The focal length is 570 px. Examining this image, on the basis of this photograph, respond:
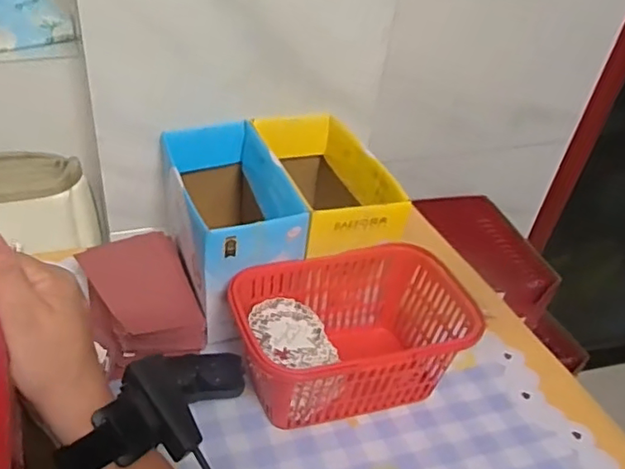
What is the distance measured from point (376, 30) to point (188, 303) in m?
0.41

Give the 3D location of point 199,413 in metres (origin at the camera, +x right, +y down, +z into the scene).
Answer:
(-0.115, 0.182, 0.557)

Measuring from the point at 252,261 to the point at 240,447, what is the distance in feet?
0.61

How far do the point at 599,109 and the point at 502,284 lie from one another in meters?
0.38

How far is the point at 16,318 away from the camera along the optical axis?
28.4 centimetres

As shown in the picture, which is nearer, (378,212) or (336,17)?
(378,212)

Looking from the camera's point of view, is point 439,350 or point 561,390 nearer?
point 439,350

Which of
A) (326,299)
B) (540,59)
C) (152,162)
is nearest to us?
(326,299)

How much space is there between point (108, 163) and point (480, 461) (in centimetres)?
53.3

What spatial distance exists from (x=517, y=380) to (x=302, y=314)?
25.3cm

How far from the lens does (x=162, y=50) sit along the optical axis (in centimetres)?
68.6

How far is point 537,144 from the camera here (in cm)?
112.0

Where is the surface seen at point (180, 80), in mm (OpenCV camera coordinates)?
(-167, -189, 715)

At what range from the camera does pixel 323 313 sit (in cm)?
65.5

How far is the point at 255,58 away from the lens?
2.431 ft

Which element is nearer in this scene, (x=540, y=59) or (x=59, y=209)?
(x=59, y=209)

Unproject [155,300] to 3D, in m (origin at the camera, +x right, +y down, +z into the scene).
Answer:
(-0.184, 0.077, 0.644)

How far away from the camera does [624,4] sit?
99.1 cm

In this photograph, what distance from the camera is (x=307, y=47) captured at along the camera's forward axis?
75.3 cm

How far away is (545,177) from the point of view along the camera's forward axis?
1160 mm

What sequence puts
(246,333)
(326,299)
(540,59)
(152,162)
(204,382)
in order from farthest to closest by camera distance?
(540,59) > (152,162) > (326,299) > (204,382) > (246,333)

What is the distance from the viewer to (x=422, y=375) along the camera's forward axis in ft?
1.88

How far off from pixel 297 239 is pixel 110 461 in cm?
33.9
